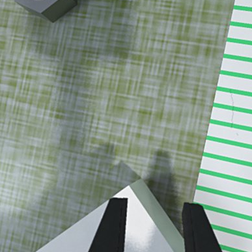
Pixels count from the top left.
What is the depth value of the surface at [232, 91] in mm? approx. 184 millimetres
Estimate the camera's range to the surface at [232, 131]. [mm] approx. 183 millimetres
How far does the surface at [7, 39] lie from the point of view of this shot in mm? approx. 216 millimetres
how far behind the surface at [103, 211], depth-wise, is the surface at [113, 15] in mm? approx. 39 millimetres
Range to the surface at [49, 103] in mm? approx. 208 millimetres
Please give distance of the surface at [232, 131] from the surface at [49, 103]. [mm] approx. 107 millimetres
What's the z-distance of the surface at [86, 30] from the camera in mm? approx. 205 millimetres
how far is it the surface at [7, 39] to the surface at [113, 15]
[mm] approx. 69 millimetres
